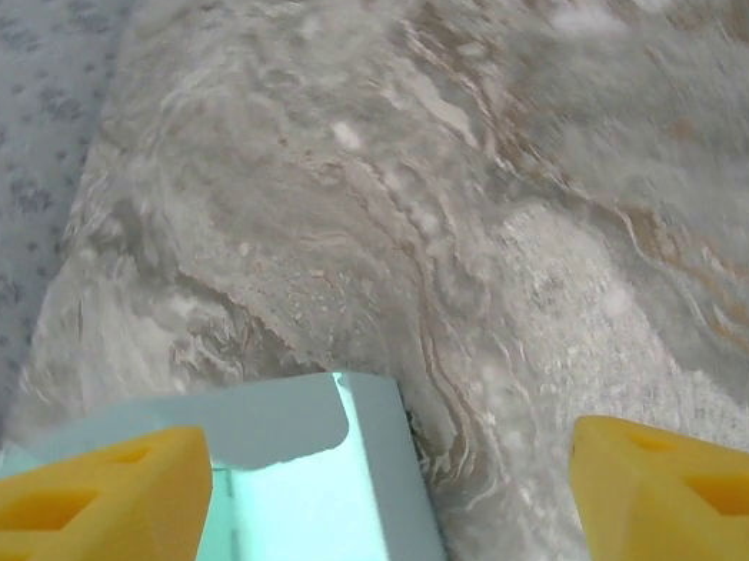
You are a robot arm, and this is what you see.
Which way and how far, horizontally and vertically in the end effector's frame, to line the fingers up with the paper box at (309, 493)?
Left by 0.040 m / down by 0.184 m
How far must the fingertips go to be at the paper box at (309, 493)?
Roughly 0.237 m
